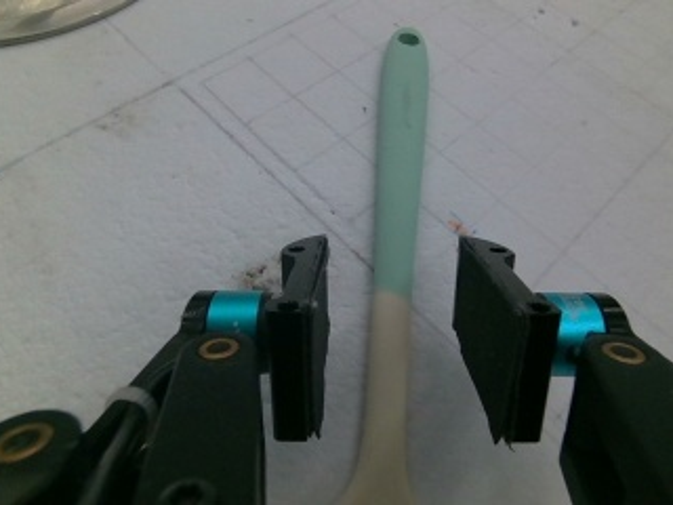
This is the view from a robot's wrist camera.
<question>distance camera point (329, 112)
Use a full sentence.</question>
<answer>Relative to the camera, point (329, 112) sits at a depth of 6.0 inches.</answer>
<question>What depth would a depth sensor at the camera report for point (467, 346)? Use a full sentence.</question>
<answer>The distance from the camera to point (467, 346) is 3.5 inches.</answer>
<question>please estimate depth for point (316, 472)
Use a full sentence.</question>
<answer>Point (316, 472) appears at a camera distance of 4.0 inches.</answer>
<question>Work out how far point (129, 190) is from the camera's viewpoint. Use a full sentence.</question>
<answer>Relative to the camera, point (129, 190) sits at a depth of 5.2 inches.</answer>
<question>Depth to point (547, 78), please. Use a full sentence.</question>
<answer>Judging by eye, point (547, 78) is 6.5 inches from the camera.</answer>
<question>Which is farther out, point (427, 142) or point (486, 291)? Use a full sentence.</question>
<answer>Of point (427, 142) and point (486, 291), the one farther from the camera is point (427, 142).</answer>
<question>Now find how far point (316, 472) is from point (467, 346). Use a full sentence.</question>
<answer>The segment joining point (467, 346) and point (316, 472) has a length of 1.7 inches.</answer>
